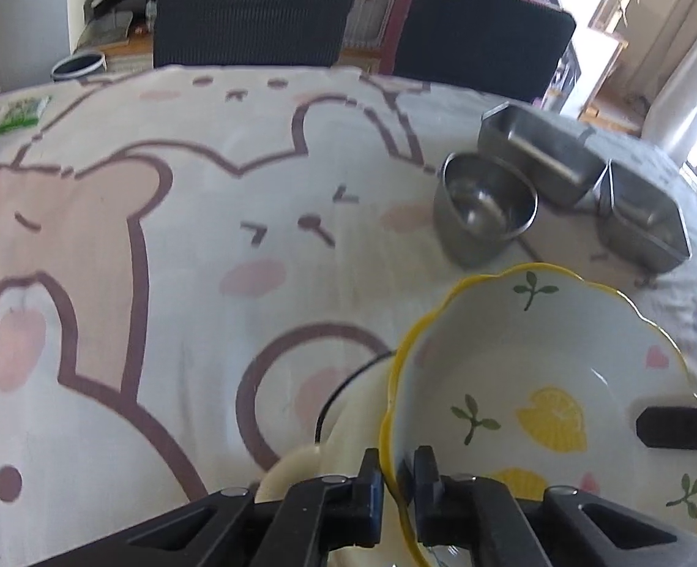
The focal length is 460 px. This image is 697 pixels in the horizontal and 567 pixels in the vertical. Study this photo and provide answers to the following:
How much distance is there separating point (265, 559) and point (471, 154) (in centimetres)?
38.4

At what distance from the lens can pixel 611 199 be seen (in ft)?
1.306

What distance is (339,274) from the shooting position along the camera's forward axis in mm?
329

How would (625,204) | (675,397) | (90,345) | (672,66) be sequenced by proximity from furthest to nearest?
(672,66) → (625,204) → (90,345) → (675,397)

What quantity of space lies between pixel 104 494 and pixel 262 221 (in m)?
0.225

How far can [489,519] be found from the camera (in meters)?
0.075

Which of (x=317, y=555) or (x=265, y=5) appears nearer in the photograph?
(x=317, y=555)

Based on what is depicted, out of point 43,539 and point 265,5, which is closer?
point 43,539

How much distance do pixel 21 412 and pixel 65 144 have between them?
0.940 ft

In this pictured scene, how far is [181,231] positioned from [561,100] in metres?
2.501

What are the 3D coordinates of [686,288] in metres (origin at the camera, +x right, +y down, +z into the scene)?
(0.378, -0.008, 0.416)

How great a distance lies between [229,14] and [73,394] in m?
0.804

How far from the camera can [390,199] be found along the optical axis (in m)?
0.396

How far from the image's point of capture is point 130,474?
21.3 centimetres

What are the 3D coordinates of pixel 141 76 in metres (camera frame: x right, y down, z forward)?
(-0.260, -0.263, 0.486)

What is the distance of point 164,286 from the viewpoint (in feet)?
0.972

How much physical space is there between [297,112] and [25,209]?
288 mm

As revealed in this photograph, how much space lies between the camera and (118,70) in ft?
5.699

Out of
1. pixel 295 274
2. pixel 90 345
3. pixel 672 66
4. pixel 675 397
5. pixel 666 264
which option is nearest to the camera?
pixel 675 397

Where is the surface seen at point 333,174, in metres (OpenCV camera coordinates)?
(-0.015, -0.099, 0.406)

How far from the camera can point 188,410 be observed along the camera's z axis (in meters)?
0.244

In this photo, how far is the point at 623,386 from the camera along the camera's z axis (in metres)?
0.183

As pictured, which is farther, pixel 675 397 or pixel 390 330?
pixel 390 330
